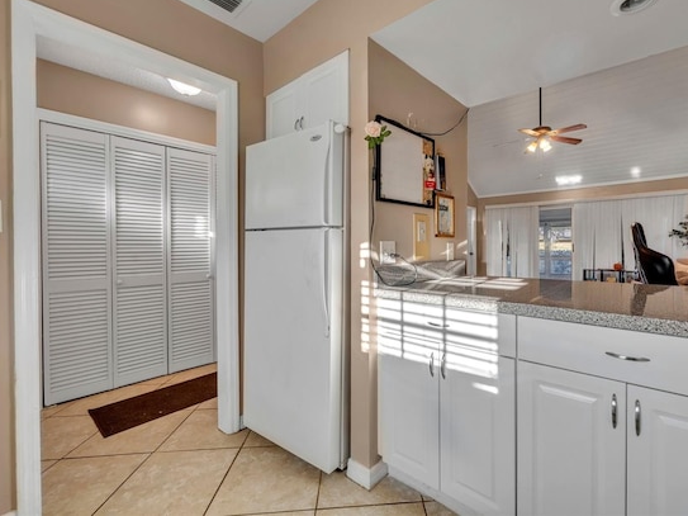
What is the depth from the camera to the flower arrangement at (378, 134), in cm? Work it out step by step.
Edges: (364, 133), (392, 133)
Actual span parallel to the image plane ≈ 13.7 cm
Span in the image = 392 - 364 = 28 px
Focal length ≈ 340 px
Depth = focal length × actual span / span in the image = 340 × 13.7 / 28 = 166.4 cm
